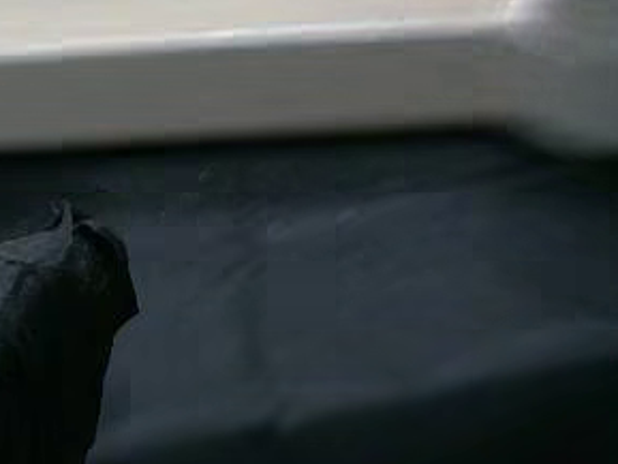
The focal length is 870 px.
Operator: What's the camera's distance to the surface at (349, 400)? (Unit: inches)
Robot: 7 in
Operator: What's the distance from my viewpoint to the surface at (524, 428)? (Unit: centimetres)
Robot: 17 cm
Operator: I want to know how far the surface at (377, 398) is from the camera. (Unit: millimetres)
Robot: 174 mm
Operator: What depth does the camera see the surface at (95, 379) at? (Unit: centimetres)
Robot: 9 cm
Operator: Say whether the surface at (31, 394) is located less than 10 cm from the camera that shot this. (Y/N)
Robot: Y
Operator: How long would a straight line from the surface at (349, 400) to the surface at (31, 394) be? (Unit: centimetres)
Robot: 10 cm
